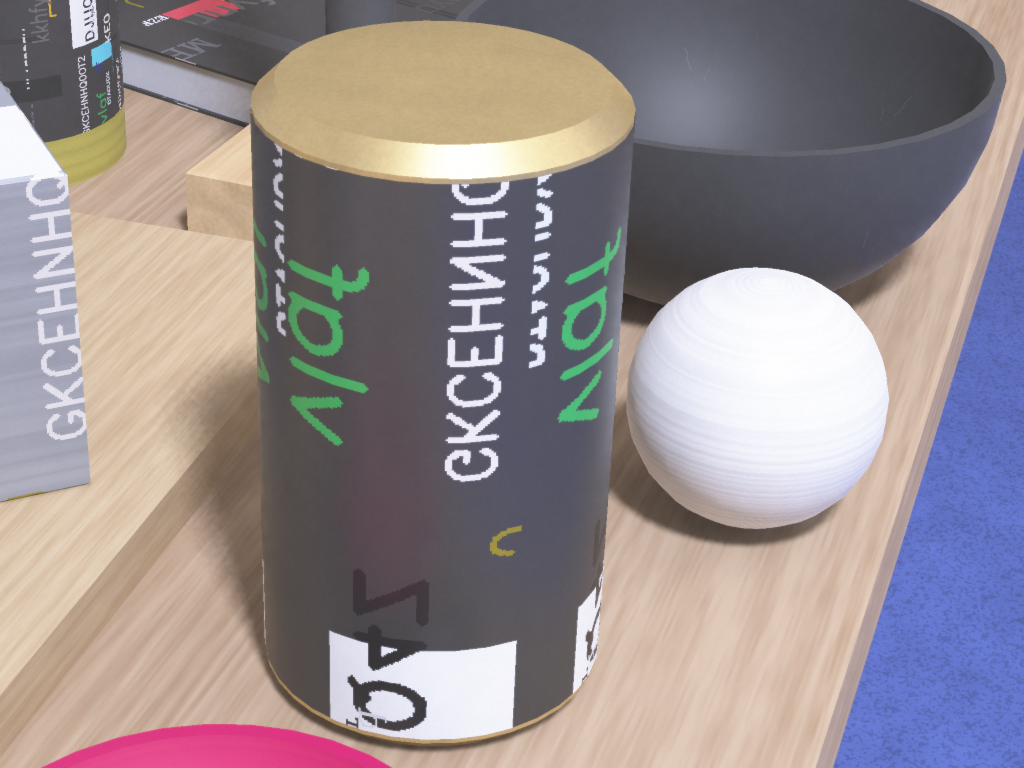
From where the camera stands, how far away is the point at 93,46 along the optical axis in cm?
59.0

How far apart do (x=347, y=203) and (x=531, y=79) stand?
0.143 ft

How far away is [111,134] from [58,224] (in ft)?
0.69

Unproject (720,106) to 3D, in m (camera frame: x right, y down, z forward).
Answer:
(0.062, -0.082, 0.611)

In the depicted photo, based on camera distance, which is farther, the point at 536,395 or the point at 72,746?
the point at 72,746

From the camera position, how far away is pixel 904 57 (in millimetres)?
585

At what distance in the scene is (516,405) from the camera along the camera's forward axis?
349mm

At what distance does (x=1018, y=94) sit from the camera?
693 millimetres

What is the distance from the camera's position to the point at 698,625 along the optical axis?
42.4cm

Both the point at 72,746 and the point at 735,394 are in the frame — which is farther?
the point at 735,394

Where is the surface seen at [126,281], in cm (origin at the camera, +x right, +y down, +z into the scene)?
(-9.7, -2.6, 52.1)

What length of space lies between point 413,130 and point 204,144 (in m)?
0.31

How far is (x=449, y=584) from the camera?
36.4 cm

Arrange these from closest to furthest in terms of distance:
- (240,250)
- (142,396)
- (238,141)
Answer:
(142,396), (240,250), (238,141)

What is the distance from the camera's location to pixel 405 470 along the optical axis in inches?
13.87

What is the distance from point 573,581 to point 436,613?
28 mm

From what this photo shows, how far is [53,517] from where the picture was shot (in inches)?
16.78
